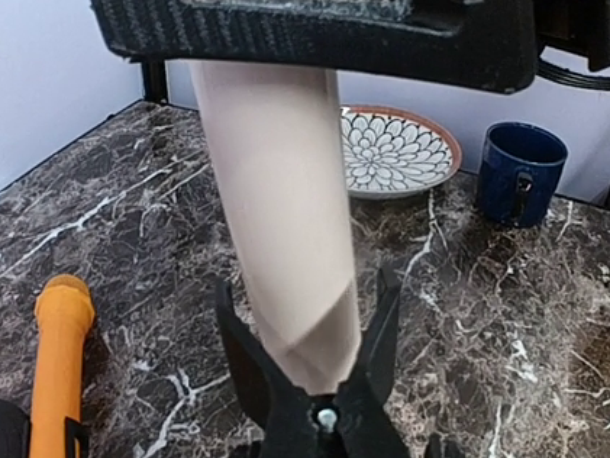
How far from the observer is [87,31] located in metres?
0.63

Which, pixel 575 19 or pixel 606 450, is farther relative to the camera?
pixel 606 450

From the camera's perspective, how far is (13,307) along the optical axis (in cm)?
39.8

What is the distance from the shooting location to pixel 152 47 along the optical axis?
0.08 meters

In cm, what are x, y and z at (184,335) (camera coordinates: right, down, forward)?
(-9.7, 8.6, 38.7)

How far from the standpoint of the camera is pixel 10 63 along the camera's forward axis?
0.53m

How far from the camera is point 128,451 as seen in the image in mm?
304

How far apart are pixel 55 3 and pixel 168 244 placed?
0.38 meters

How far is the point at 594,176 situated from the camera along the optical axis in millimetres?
586

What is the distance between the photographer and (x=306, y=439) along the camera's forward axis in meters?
0.09

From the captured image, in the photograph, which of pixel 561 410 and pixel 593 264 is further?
pixel 593 264

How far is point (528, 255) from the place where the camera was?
18.26 inches

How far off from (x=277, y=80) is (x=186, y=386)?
30.2 centimetres

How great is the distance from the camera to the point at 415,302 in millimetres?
418

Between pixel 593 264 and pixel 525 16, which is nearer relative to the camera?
pixel 525 16

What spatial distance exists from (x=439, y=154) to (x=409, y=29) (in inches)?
20.24

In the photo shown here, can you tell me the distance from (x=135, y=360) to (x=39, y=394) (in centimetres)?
9.7

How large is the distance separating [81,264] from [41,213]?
4.45 inches

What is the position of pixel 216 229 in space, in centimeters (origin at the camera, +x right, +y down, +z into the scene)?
(-8.8, 0.1, 49.3)

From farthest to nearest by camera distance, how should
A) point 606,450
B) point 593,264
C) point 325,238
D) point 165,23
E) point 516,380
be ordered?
point 593,264 → point 516,380 → point 606,450 → point 325,238 → point 165,23

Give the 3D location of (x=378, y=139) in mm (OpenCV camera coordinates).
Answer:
(93, -112, 616)

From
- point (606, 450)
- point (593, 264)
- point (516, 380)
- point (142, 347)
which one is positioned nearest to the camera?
point (606, 450)

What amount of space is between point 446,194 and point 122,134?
43.9 centimetres
